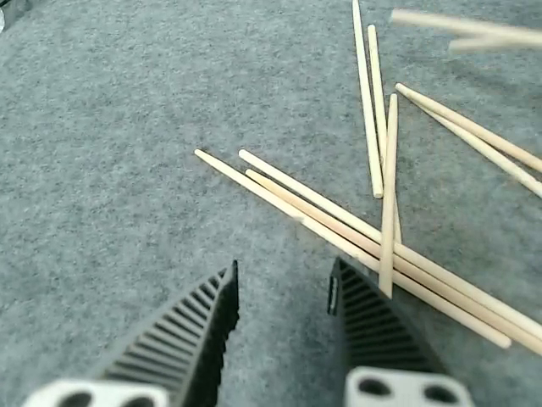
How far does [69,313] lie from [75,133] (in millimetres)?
132

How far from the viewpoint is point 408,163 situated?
0.734 ft

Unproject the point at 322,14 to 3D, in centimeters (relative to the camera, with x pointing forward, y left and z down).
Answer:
(30.6, -4.2, -15.1)

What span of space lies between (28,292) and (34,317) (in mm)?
16

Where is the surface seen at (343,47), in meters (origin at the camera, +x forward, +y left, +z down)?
(0.283, -0.054, -0.116)

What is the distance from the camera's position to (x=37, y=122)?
284 mm

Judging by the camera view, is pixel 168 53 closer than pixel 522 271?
No

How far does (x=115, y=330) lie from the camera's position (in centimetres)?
19.4

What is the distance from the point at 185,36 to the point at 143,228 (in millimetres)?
178

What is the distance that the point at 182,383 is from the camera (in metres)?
0.079

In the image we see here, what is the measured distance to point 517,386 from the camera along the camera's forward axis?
0.523ft

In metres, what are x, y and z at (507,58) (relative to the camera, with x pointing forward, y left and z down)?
(0.255, -0.159, -0.097)

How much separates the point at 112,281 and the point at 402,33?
0.258m

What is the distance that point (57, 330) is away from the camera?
0.198 meters

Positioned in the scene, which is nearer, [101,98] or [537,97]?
[537,97]

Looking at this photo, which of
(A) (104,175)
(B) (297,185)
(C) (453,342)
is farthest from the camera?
(A) (104,175)

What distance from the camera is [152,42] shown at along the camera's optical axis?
0.316 m

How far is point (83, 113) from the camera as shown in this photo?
282mm

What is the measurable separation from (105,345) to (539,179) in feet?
0.798

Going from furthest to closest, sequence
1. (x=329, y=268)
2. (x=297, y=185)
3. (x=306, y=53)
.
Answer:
(x=306, y=53), (x=297, y=185), (x=329, y=268)

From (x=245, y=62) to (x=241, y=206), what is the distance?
4.98 inches

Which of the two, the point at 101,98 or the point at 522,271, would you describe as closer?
the point at 522,271

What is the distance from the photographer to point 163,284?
0.203 m
